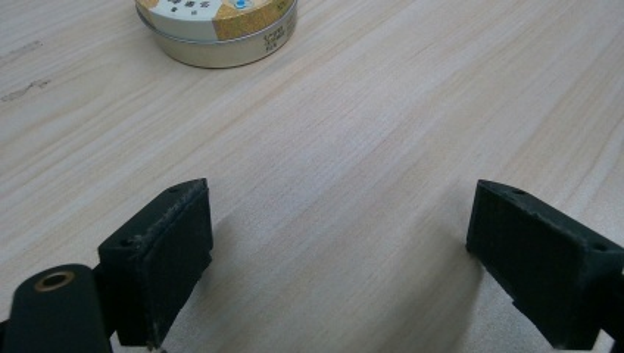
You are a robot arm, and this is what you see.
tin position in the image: <220, 30>
